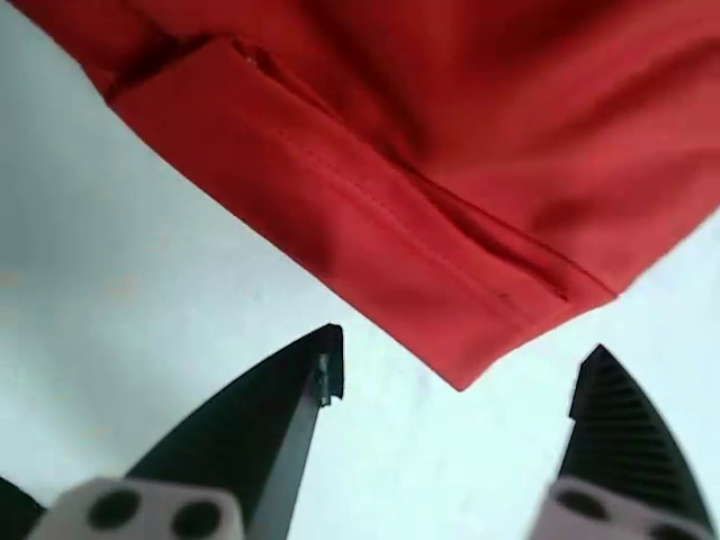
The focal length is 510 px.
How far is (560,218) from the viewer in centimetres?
12.1

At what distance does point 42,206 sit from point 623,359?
0.175 m

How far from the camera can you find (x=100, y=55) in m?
0.112

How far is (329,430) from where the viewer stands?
0.594 ft

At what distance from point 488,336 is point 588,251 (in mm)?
36

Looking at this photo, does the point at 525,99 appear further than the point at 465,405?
No

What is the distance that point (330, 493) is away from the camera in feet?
0.652

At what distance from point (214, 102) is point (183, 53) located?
0.011m

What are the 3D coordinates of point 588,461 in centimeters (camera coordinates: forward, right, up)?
(8.6, 3.7, -3.2)

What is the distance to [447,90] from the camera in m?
0.102

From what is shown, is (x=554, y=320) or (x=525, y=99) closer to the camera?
(x=525, y=99)

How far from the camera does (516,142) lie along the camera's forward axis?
0.105 metres

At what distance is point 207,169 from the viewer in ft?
0.403

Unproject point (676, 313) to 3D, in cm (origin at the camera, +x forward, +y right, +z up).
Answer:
(14.4, 8.6, -1.2)

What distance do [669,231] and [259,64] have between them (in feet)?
0.335

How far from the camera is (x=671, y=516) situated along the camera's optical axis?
7.2 cm

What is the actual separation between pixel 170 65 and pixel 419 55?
0.174 feet

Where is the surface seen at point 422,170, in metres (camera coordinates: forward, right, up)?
(0.115, 0.011, 0.023)

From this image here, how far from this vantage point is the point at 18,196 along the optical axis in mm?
143

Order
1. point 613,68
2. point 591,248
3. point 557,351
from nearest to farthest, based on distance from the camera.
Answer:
point 613,68 < point 591,248 < point 557,351

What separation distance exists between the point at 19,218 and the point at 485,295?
134 mm

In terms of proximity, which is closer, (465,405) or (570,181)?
(570,181)

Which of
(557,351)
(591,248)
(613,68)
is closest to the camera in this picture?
(613,68)
